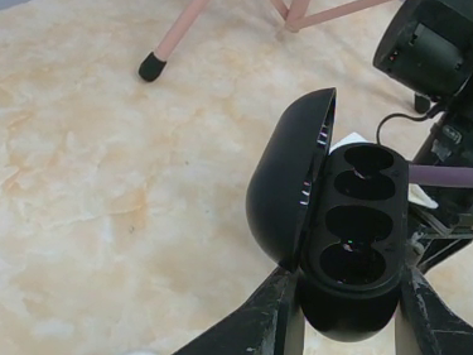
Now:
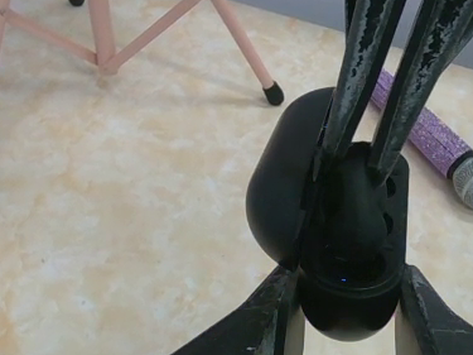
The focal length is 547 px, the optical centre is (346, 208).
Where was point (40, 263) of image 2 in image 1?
[184, 164]
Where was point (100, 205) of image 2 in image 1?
[246, 137]
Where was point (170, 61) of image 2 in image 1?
[342, 40]
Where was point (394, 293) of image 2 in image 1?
on the gripper
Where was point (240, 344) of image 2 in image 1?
on the gripper
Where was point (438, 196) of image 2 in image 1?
out of view
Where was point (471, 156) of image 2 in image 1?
out of view
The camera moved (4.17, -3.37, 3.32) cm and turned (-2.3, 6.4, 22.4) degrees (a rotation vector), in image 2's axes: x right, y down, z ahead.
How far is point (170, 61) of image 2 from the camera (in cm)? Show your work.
Same point in image 1: (342, 40)
Lens distortion: small
With the camera's turn undone = (342, 40) rotated by (2.3, -6.4, -22.4) degrees = (212, 40)
Parallax in x = 212 - 170 = 42 px
Pixels from centre = 212 - 346 = -134 px
Depth = (focal length * move right - pixels from centre * move ahead) / parallax = (547 * 4.17 - (-134) * 3.32) / 42 = (2280.99 - (-444.88)) / 42 = 2725.87 / 42 = 64.9 cm
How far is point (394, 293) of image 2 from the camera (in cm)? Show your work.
Same point in image 1: it moves with the camera, so can't triangulate
Estimated depth ~ 12.1 cm
